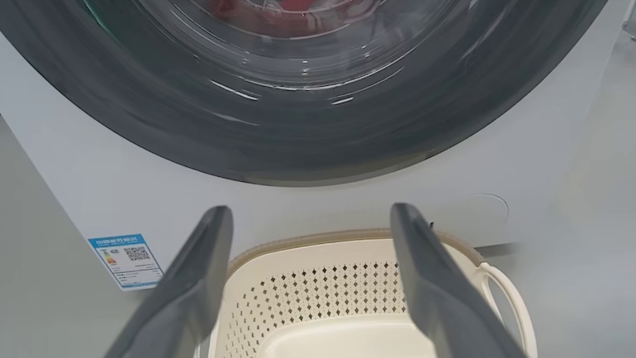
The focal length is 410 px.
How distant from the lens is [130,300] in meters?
0.545

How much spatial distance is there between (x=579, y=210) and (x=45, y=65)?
69.4 cm

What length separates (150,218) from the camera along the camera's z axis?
1.438ft

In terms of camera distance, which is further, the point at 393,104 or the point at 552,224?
the point at 552,224

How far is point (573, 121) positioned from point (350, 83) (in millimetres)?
239

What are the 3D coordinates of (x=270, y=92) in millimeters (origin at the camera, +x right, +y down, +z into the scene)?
(-40, -72, 338)

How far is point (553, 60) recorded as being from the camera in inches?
11.95

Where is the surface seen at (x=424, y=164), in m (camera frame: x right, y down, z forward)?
(0.110, -0.014, 0.424)

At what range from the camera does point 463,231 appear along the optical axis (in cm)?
51.2

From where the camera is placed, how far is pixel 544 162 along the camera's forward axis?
1.449 ft

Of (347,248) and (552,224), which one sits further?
(552,224)

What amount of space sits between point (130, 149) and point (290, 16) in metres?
0.200

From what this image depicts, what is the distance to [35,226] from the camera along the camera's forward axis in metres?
0.657

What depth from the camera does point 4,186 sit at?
2.416 feet

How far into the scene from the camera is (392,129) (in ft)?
1.114

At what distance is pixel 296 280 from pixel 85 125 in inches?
10.38

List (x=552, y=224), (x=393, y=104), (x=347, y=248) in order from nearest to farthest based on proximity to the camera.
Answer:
(x=393, y=104), (x=347, y=248), (x=552, y=224)

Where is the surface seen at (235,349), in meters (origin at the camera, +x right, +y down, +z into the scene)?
(-0.083, 0.172, 0.418)

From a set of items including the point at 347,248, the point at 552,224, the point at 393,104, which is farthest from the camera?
the point at 552,224

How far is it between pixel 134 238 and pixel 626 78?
3.352 ft

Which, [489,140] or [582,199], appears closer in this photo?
[489,140]

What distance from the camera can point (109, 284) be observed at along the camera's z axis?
56.8cm

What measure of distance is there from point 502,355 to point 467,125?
11.69 inches
